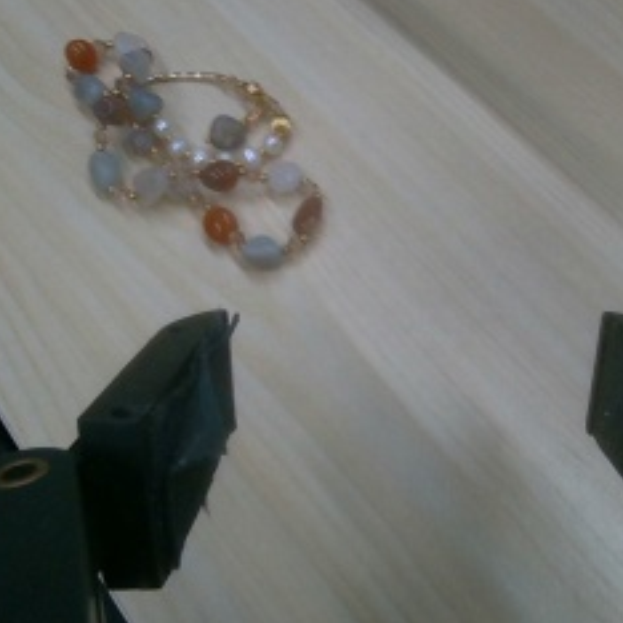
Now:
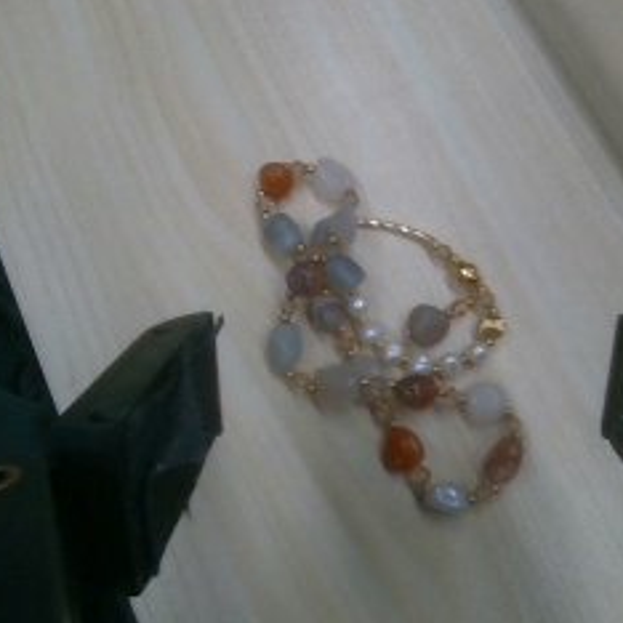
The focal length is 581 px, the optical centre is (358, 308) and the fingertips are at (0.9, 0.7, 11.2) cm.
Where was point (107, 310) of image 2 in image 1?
out of view
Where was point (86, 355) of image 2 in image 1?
out of view
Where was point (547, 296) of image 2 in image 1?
[325, 98]
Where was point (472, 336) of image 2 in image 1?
[266, 136]
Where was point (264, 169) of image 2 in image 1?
[69, 46]
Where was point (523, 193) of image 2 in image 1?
[292, 33]
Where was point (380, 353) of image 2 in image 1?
[188, 161]
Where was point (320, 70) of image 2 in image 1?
out of view
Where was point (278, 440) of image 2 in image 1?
[111, 246]
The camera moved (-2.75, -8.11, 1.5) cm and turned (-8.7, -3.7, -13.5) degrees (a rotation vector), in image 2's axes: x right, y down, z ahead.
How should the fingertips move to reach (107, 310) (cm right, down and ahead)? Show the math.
Same point in image 1: out of view, so can't triangulate
Estimated depth: about 13.7 cm
Right of the camera = (x - centre x) * depth / focal length = (107 - 358) * 13.7 / 581 = -5.9 cm
Down from the camera = (y - centre y) * depth / focal length = (310 - 308) * 13.7 / 581 = 0.0 cm
Offset = (right, down, depth) - fingertips = (-5.9, 0.0, 13.7) - (0.9, 0.7, 11.2) = (-6.8, -0.7, 2.5) cm
Between the fingers? no
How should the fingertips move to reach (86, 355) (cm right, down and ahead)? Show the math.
Same point in image 1: out of view, so can't triangulate
Estimated depth: about 13.4 cm
Right of the camera = (x - centre x) * depth / focal length = (86 - 358) * 13.4 / 581 = -6.3 cm
Down from the camera = (y - centre y) * depth / focal length = (355 - 308) * 13.4 / 581 = 1.1 cm
Offset = (right, down, depth) - fingertips = (-6.3, 1.1, 13.4) - (0.9, 0.7, 11.2) = (-7.2, 0.4, 2.2) cm
Between the fingers? no
